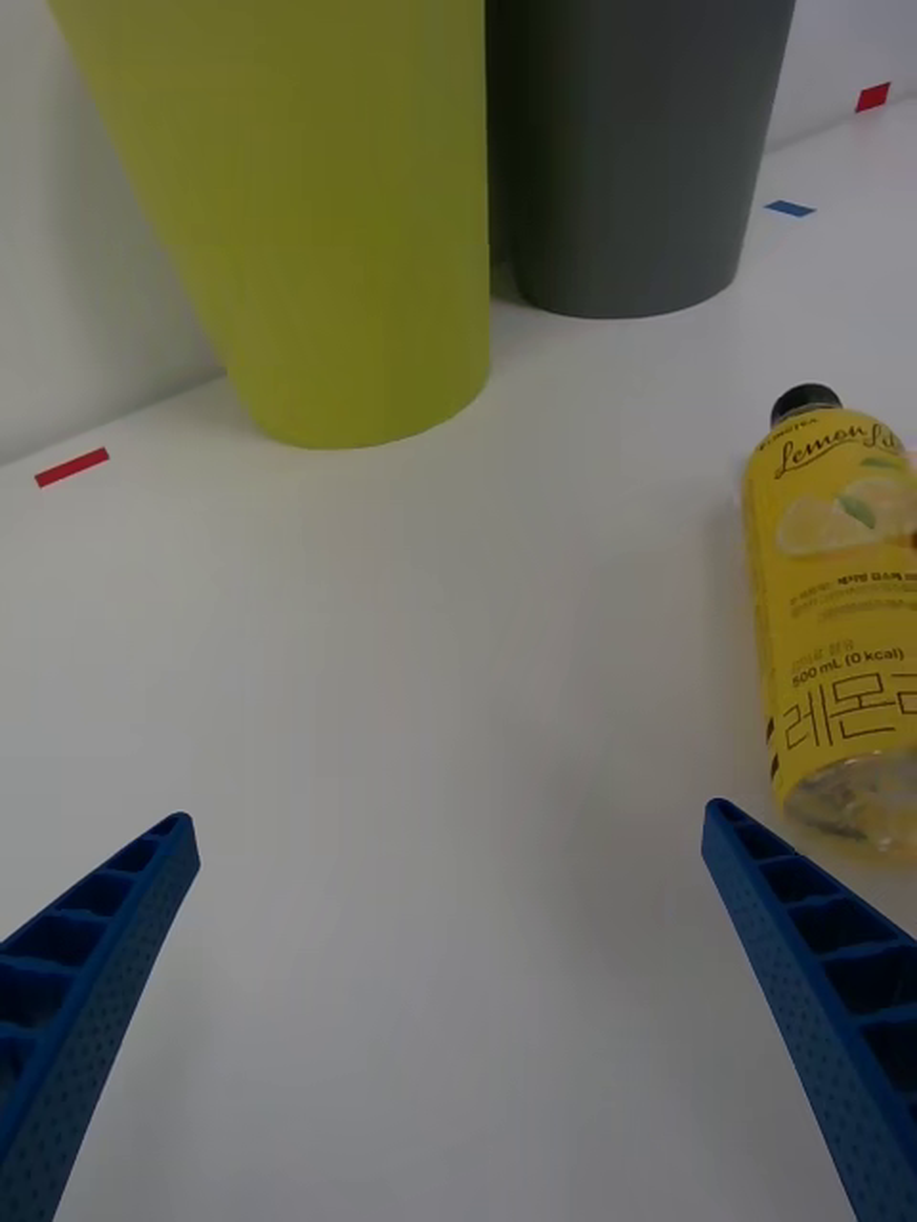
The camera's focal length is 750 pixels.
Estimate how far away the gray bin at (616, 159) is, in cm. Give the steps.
Actual span: about 16.5 cm
Opposite edges: (495, 158), (761, 158)
Span in pixels = 761 - 495 = 266 px
Depth = focal length * actual span / span in pixels = 750 * 16.5 / 266 = 46.5 cm
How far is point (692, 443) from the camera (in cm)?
39.0
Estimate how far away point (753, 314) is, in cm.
48.1
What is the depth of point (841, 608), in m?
0.220
